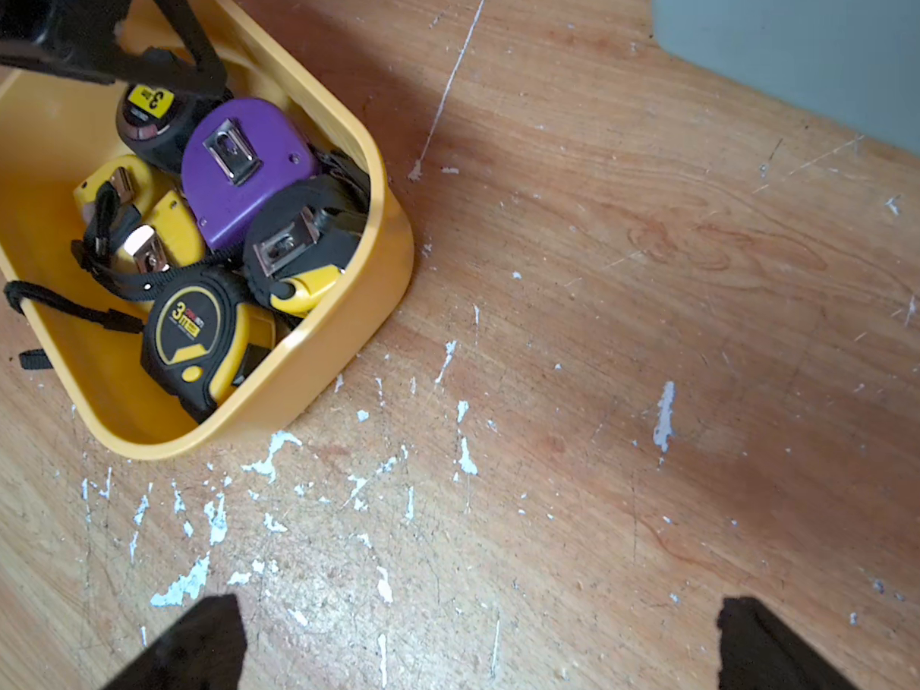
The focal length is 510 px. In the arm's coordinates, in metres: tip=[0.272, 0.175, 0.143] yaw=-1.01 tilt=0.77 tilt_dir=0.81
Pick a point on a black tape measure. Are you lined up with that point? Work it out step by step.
Black tape measure: pixel (207, 332)
Spot straight below the gripper: (563, 554)
Gap right in the image ≈ -0.156 m
Gap up in the image ≈ 0.090 m
Image right, in the arm's axes = (cos(yaw), sin(yaw)) = (cos(-1.01), sin(-1.01)) = (0.532, -0.847)
Image up, in the arm's axes = (-sin(yaw), cos(yaw)) = (0.847, 0.532)
Move = gap right × image right + gap up × image up = -0.156 × (0.532, -0.847) + 0.090 × (0.847, 0.532) = (-0.007, 0.180) m
New position = tip + move = (0.272, 0.175) + (-0.007, 0.180) = (0.265, 0.355) m
Length of the move = √((-0.007)² + 0.180²) = 0.180 m
Lined up (within 0.02 m)? 0.180 ≥ 0.02, so no
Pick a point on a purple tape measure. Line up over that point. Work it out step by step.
Purple tape measure: pixel (247, 154)
Spot straight below the gripper: (563, 554)
Gap right in the image ≈ -0.146 m
Gap up in the image ≈ 0.174 m
Image right, in the arm's axes = (cos(yaw), sin(yaw)) = (cos(-1.01), sin(-1.01)) = (0.532, -0.847)
Image up, in the arm's axes = (-sin(yaw), cos(yaw)) = (0.847, 0.532)
Move = gap right × image right + gap up × image up = -0.146 × (0.532, -0.847) + 0.174 × (0.847, 0.532) = (0.070, 0.216) m
New position = tip + move = (0.272, 0.175) + (0.070, 0.216) = (0.342, 0.391) m
Length of the move = √(0.070² + 0.216²) = 0.227 m
Lined up already (within 0.02 m)? 0.227 ≥ 0.02, so no
